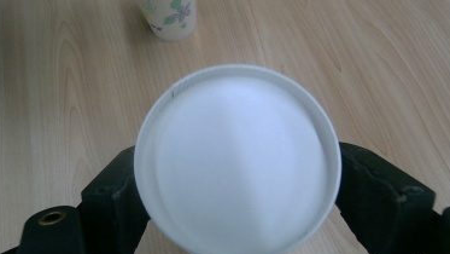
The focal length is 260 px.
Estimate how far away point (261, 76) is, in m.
0.074
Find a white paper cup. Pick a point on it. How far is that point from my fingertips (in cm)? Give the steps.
Where the fingertips would meet: pixel (242, 160), depth ≈ 11.2 cm
White paper cup: pixel (171, 15), depth ≈ 25.5 cm
Ahead = object depth − fingertip depth = 25.5 − 11.2 = 14.3 cm
Right of the fingertips ≈ -5.7 cm
Down from the fingertips ≈ -13.3 cm
Straight-line distance = √(ahead² + right² + down²) = √(14.3² + (-5.7)² + (-13.3)²) = 20.3 cm
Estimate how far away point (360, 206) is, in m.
0.081
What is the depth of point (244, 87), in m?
0.074
